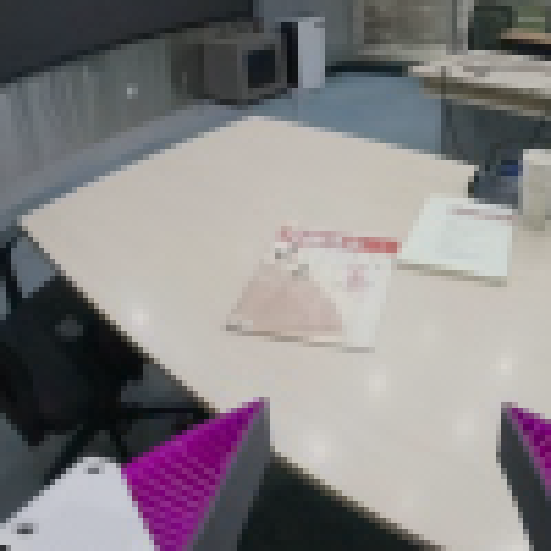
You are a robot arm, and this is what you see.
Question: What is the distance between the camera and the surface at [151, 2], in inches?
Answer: Maybe 149.1 inches.

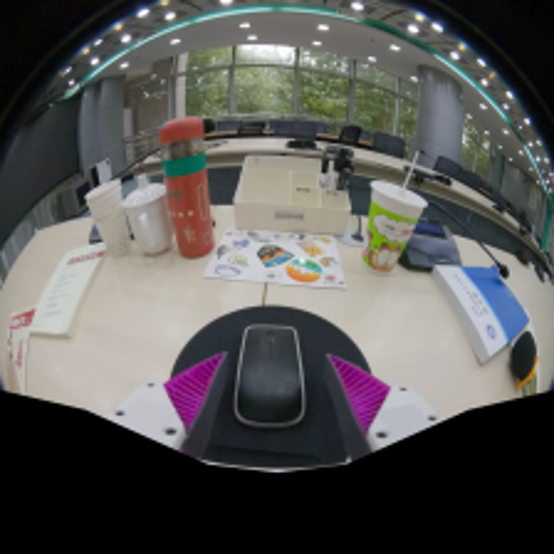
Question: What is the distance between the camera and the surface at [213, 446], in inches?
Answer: Maybe 5.4 inches.

